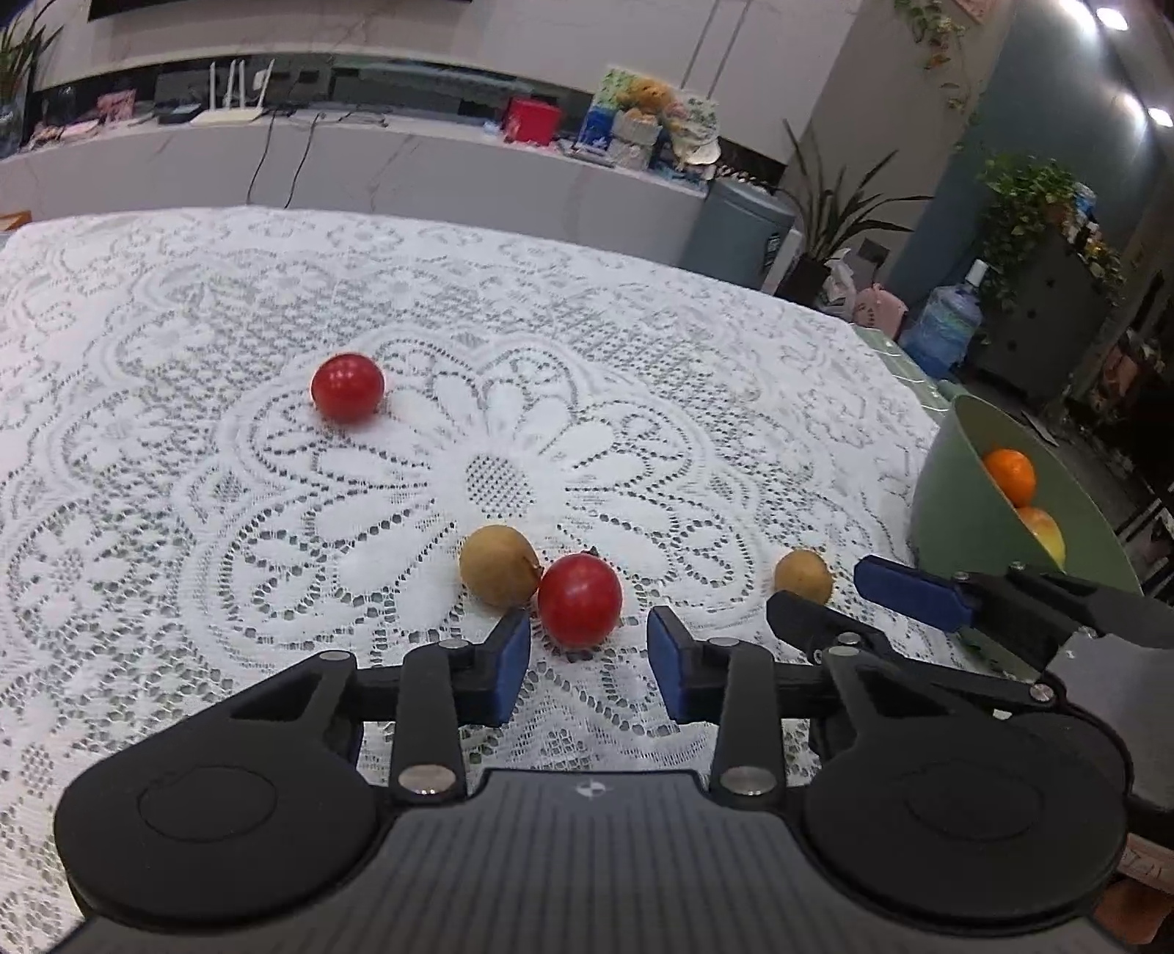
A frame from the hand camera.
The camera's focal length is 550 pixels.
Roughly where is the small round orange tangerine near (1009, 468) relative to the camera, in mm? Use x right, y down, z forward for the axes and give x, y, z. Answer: (284, -15, 291)
